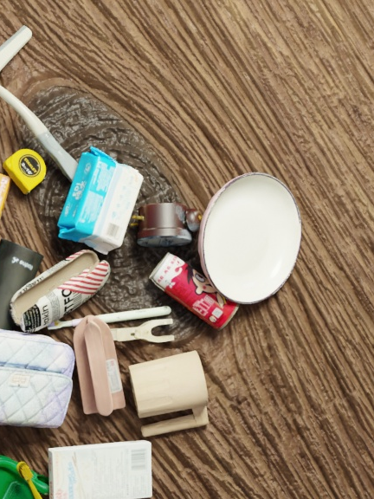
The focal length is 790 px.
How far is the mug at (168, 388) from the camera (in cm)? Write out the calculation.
Edges: (163, 357), (179, 431)
Actual size across the view ≈ 11.2 cm
Size in the image = sqrt((179 - 163)^2 + (431 - 357)^2) = 76 px
Distance from the camera = focal length * actual size / size in the image = 790 * 11.2 / 76 = 116.4 cm
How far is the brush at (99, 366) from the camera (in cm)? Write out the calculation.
Edges: (90, 315), (105, 416)
Actual size across the view ≈ 15.0 cm
Size in the image = sqrt((105 - 90)^2 + (416 - 315)^2) = 102 px
Distance from the camera = focal length * actual size / size in the image = 790 * 15.0 / 102 = 116.2 cm
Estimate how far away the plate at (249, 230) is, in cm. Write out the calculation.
Edges: (249, 173), (249, 304)
Actual size across the view ≈ 19.4 cm
Size in the image = 304 - 173 = 131 px
Distance from the camera = focal length * actual size / size in the image = 790 * 19.4 / 131 = 117.0 cm
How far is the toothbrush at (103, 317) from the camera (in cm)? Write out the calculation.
Edges: (48, 326), (171, 309)
Actual size across the view ≈ 18.8 cm
Size in the image = sqrt((171 - 48)^2 + (326 - 309)^2) = 124 px
Distance from the camera = focal length * actual size / size in the image = 790 * 18.8 / 124 = 119.8 cm
